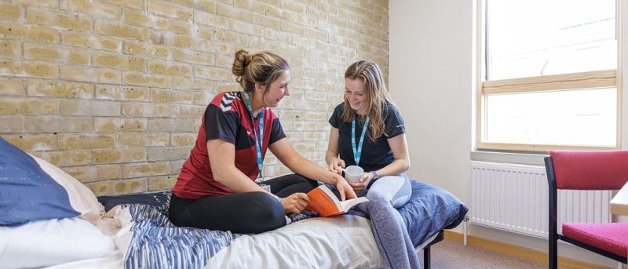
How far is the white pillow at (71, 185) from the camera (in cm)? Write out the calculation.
Edges: (42, 158), (94, 224)
Real size ~ 34.3 cm
Apparent size = sqrt((94 - 42)**2 + (224 - 158)**2) = 84 px
Focal length ~ 370 px
Distance from the camera = focal length * real size / apparent size = 370 * 34.3 / 84 = 151.1 cm
